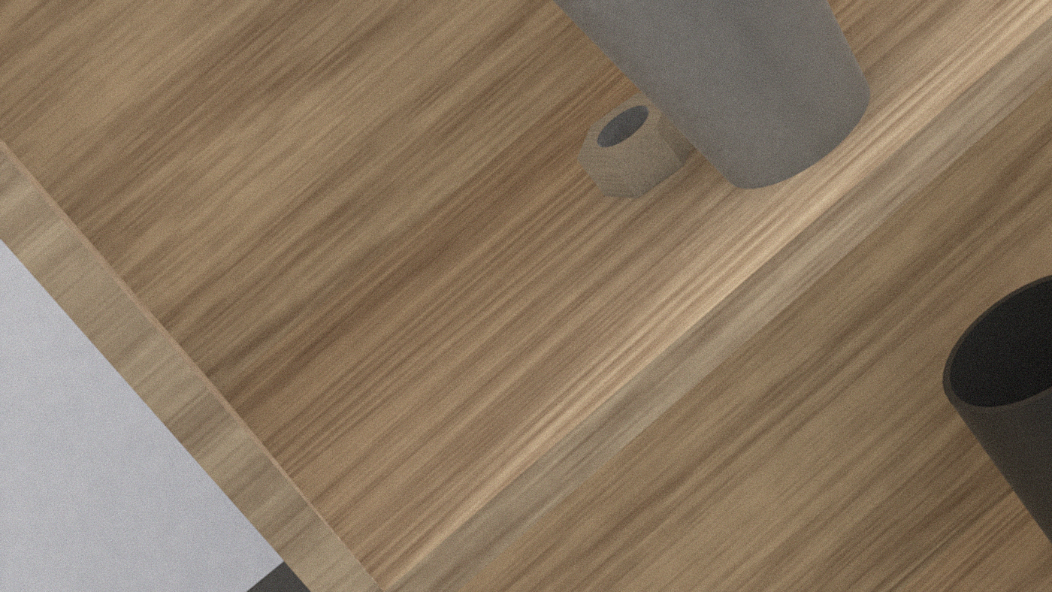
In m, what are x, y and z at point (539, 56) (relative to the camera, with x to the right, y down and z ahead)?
(0.005, -0.085, 1.045)

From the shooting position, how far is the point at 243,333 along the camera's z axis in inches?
40.74

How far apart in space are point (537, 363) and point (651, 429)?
0.646ft

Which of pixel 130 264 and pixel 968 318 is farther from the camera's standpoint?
pixel 968 318

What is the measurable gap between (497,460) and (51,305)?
233.3 cm

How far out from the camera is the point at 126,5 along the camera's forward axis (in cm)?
98.9

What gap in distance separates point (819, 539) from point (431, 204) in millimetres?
215

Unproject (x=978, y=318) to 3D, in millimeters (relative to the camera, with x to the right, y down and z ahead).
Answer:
(165, 8, 1072)

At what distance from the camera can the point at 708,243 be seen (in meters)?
0.904

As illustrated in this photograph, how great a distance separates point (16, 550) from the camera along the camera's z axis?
311.5cm

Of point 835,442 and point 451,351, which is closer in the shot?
point 451,351

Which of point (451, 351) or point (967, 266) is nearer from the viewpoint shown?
point (451, 351)

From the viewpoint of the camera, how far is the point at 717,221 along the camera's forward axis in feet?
2.991

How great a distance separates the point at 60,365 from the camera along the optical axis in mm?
3162

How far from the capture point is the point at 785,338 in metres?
1.110

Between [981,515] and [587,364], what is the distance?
321mm

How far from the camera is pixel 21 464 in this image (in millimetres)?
3125

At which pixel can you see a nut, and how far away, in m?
(633,149), 0.949 m
